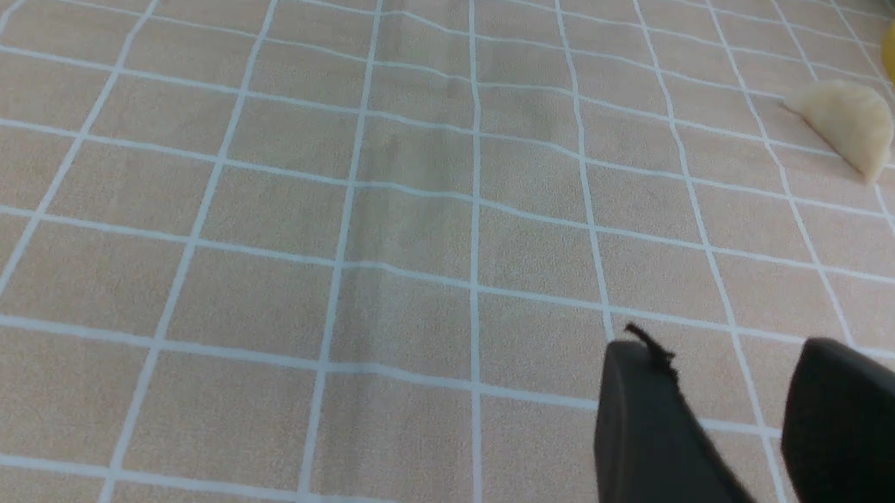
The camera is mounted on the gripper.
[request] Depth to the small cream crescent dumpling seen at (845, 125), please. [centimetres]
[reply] 38.7 centimetres.
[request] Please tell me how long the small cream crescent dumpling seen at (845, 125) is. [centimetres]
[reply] 5.6 centimetres.
